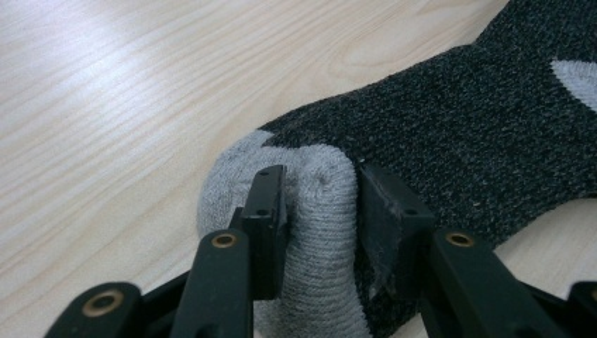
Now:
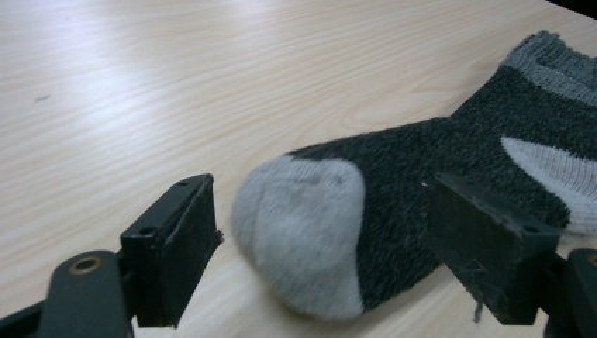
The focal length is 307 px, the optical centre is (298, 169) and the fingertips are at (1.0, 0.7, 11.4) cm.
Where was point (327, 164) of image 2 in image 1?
[306, 153]
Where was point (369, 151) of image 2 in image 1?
[364, 118]
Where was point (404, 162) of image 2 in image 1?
[415, 123]
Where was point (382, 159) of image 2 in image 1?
[382, 127]
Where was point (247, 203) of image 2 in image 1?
[213, 209]
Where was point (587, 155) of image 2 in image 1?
out of view
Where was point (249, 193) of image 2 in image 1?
[215, 194]
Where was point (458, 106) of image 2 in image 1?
[484, 25]
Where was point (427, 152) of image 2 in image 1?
[446, 102]
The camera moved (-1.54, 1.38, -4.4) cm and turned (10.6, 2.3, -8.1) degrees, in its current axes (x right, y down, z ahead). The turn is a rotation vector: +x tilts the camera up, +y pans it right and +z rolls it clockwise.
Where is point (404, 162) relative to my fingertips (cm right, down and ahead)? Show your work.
Match in image 1: (415, 123)
Lens distortion: small
Without the rotation = (415, 123) rotated by (-10.6, -2.3, 8.1) degrees = (402, 196)
Disparity in y = 196 - 162 = 34 px
Pixels from centre = 196 - 169 = 27 px
Depth = (focal length * move down - pixels from centre * move ahead) / disparity = (307 * 1.38 - 27 * (-4.4)) / 34 = (423.66 - (-118.8)) / 34 = 542.46 / 34 = 16.0 cm
Right of the camera = (x - centre x) * depth / focal length = (404 - 298) * 16.0 / 307 = 5.5 cm
Down from the camera = (y - centre y) * depth / focal length = (162 - 169) * 16.0 / 307 = -0.4 cm
From the fingertips = (right, down, depth) - fingertips = (5.5, -0.4, 16.0) - (1.0, 0.7, 11.4) = (4.5, -1.1, 4.6) cm
Between the fingers? no
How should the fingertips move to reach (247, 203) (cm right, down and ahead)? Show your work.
Match in image 1: (213, 209)
Lens distortion: small
Without the rotation = (213, 209) rotated by (-10.6, -2.3, 8.1) degrees = (187, 255)
Disparity in x = 187 - 247 = -60 px
Pixels from centre = 187 - 298 = -111 px
Depth = (focal length * move right - pixels from centre * move ahead) / disparity = (307 * (-1.54) - (-111) * (-4.4)) / (-60) = (-472.78 - 488.4) / (-60) = -961.18 / (-60) = 16.0 cm
Right of the camera = (x - centre x) * depth / focal length = (247 - 298) * 16.0 / 307 = -2.7 cm
Down from the camera = (y - centre y) * depth / focal length = (203 - 169) * 16.0 / 307 = 1.8 cm
From the fingertips = (right, down, depth) - fingertips = (-2.7, 1.8, 16.0) - (1.0, 0.7, 11.4) = (-3.7, 1.1, 4.6) cm
Between the fingers? no
